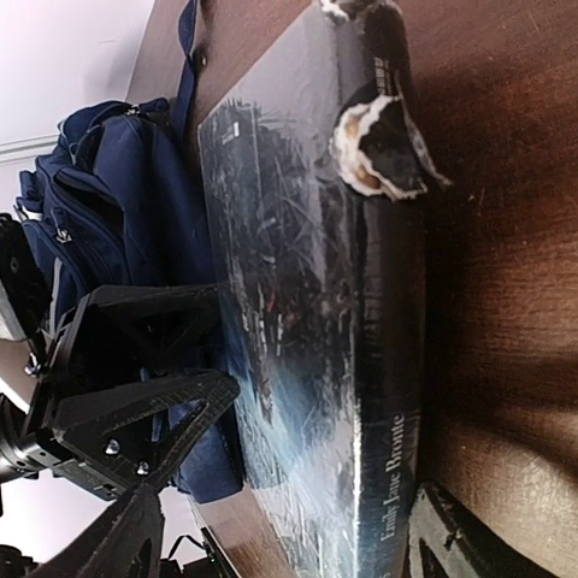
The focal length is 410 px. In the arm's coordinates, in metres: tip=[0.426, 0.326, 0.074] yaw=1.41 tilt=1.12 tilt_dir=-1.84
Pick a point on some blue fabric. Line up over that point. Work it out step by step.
Blue fabric: pixel (100, 175)
Spot straight below the gripper: (323, 490)
Error right in the image ~ -0.241 m
Error up in the image ~ 0.077 m
Image right, in the arm's axes = (cos(yaw), sin(yaw)) = (cos(1.41), sin(1.41)) = (0.160, 0.987)
Image up, in the arm's axes = (-sin(yaw), cos(yaw)) = (-0.987, 0.160)
Move = error right * image right + error up * image up = -0.241 * (0.160, 0.987) + 0.077 * (-0.987, 0.160) = (-0.115, -0.226) m
Goal = tip + move = (0.426, 0.326) + (-0.115, -0.226) = (0.311, 0.100) m
Distance to move = sqrt((-0.115)**2 + (-0.226)**2) = 0.254 m
Already lined up (within 0.02 m)? 0.254 >= 0.02, so no
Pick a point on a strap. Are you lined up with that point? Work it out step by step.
Strap: pixel (187, 29)
Spot straight below the gripper: (323, 490)
Error right in the image ~ -0.203 m
Error up in the image ~ 0.173 m
Image right, in the arm's axes = (cos(yaw), sin(yaw)) = (cos(1.41), sin(1.41)) = (0.160, 0.987)
Image up, in the arm's axes = (-sin(yaw), cos(yaw)) = (-0.987, 0.160)
Move = error right * image right + error up * image up = -0.203 * (0.160, 0.987) + 0.173 * (-0.987, 0.160) = (-0.203, -0.173) m
Goal = tip + move = (0.426, 0.326) + (-0.203, -0.173) = (0.223, 0.153) m
Distance to move = sqrt((-0.203)**2 + (-0.173)**2) = 0.267 m
Lined up (within 0.02 m)? 0.267 >= 0.02, so no
